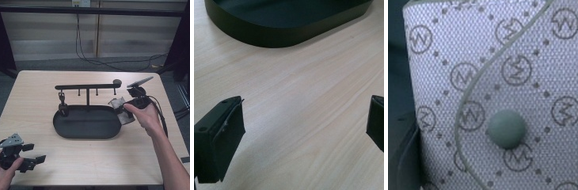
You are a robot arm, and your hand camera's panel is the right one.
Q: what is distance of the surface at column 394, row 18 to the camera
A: 26.8 cm
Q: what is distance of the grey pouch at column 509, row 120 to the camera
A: 7.4 cm
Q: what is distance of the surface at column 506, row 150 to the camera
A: 7.7 cm
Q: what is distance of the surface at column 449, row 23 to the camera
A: 7.6 cm
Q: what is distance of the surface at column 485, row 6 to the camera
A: 7.5 cm
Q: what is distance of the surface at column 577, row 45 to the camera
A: 7.4 cm
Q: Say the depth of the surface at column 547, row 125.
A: 7.5 cm
